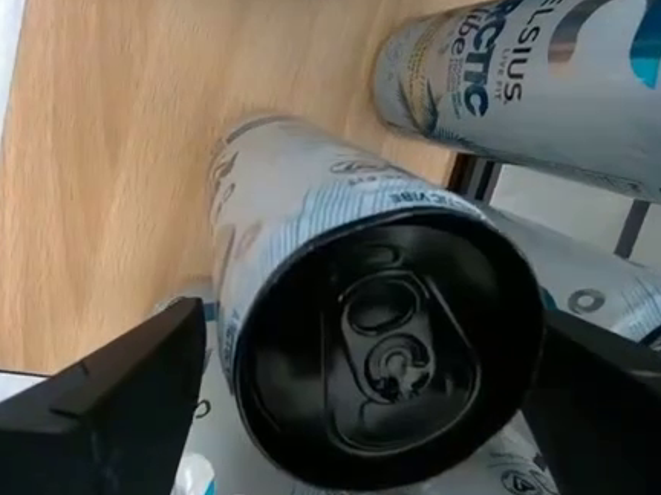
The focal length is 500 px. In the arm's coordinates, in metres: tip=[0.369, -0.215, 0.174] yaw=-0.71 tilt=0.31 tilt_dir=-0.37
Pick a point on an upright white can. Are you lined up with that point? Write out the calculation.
Upright white can: at (381, 335)
Going straight down, the gripper lands at: (347, 326)
Error right in the picture ≈ -0.002 m
Error up in the picture ≈ 0.008 m
Picture right, in the arm's axes = (cos(yaw), sin(yaw)) = (cos(-0.71), sin(-0.71)) = (0.758, -0.652)
Picture up, in the arm's axes = (-sin(yaw), cos(yaw)) = (0.652, 0.758)
Move = error right · picture right + error up · picture up = -0.002 · (0.758, -0.652) + 0.008 · (0.652, 0.758) = (0.004, 0.007) m
Goal = tip + move = (0.369, -0.215) + (0.004, 0.007) = (0.373, -0.208) m
Distance to move = √(0.004² + 0.007²) = 0.008 m
Lined up (within 0.02 m)? 0.008 < 0.02, so yes
